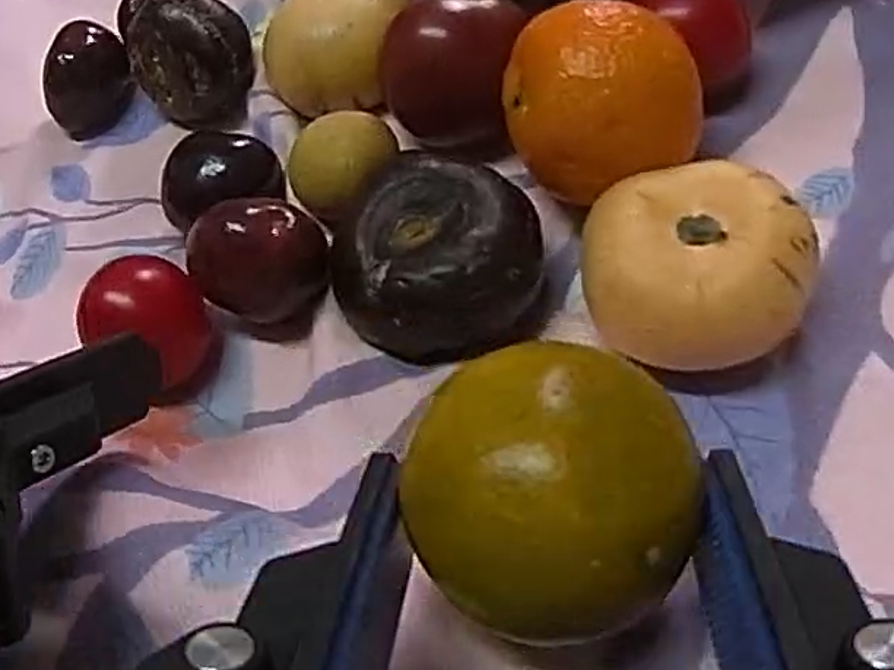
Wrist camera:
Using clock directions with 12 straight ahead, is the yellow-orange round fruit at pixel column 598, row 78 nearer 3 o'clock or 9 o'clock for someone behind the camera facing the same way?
3 o'clock
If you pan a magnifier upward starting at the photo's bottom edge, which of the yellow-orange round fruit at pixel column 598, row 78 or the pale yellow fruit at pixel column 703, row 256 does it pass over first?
the pale yellow fruit
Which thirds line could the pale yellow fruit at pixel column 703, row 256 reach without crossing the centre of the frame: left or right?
right
